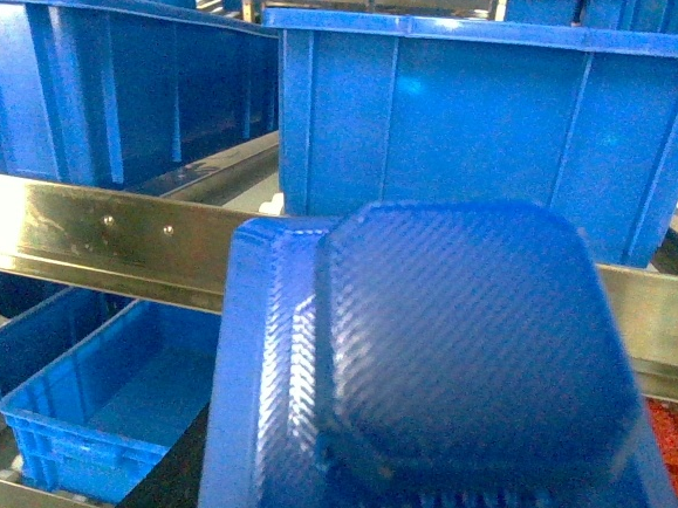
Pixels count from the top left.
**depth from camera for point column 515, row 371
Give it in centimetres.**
6.4 cm

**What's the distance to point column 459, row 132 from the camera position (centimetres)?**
36.2 cm

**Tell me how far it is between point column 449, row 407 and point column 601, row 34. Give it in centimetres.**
33.5 cm

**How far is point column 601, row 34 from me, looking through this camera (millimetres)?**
307 mm

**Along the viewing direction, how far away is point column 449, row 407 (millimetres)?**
62 mm

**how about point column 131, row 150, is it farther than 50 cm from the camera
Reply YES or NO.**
NO

